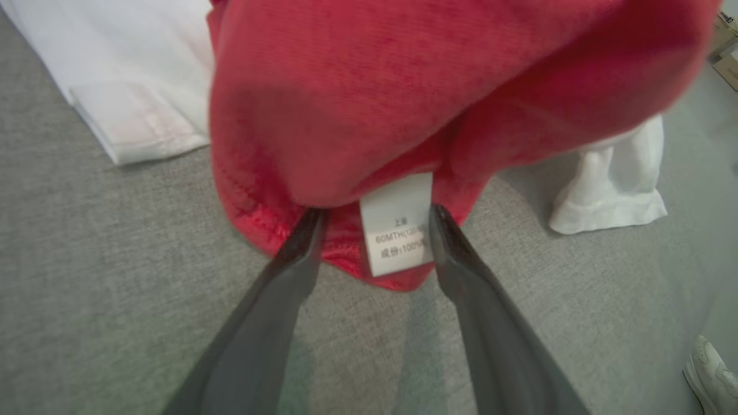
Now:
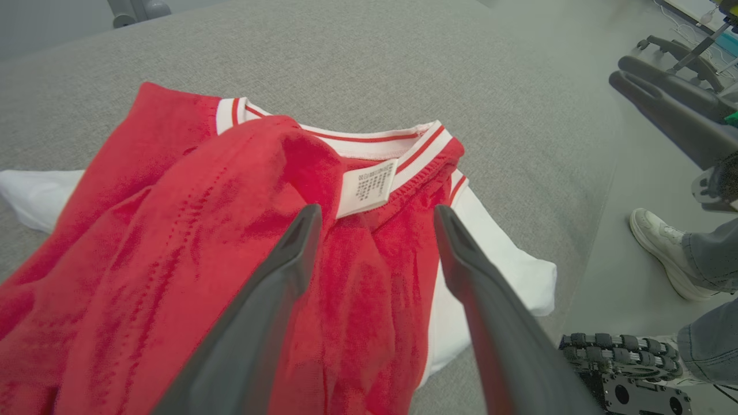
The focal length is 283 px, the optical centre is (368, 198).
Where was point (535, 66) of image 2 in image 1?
[673, 108]
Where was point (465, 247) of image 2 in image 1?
on the gripper
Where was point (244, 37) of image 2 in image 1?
out of view
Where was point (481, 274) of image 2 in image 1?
on the gripper
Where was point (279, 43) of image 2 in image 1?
out of view
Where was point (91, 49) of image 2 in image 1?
out of view
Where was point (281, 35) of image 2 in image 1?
out of view
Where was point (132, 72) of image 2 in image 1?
out of view
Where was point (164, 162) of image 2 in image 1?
out of view
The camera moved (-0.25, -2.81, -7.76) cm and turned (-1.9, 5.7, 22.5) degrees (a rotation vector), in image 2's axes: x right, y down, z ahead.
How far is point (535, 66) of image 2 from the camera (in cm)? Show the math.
Same point in image 1: (673, 108)
Lens distortion: too large to triangulate
Depth ~ 35.7 cm
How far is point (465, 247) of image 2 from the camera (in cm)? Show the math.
Same point in image 1: it moves with the camera, so can't triangulate
Depth ~ 8.5 cm
